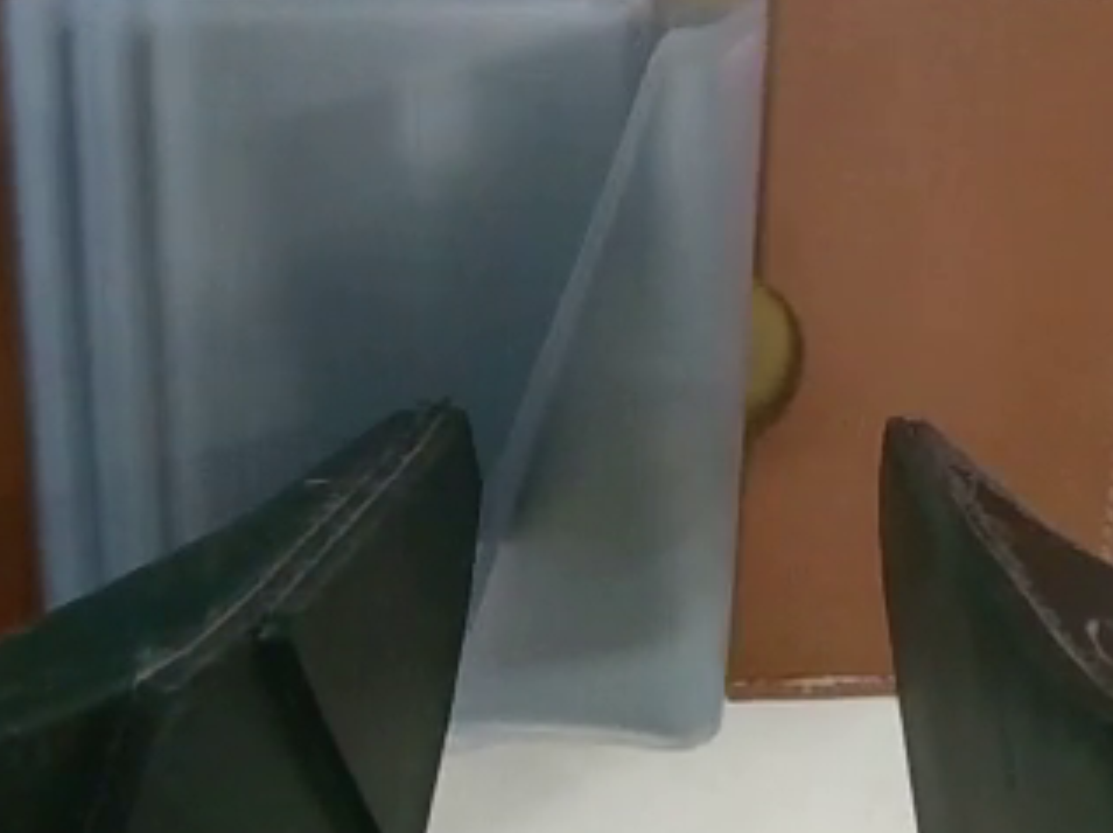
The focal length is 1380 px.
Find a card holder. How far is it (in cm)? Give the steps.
Location: (320, 201)
Edge pixels: (27, 346), (741, 358)
Span in pixels = sqrt((741 - 27)^2 + (358 - 346)^2) = 714 px
Real span: about 7.7 cm
Depth = focal length * real span / span in pixels = 1380 * 7.7 / 714 = 14.9 cm
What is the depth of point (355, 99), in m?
0.146
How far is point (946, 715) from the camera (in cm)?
10.0
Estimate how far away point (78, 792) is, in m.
0.060
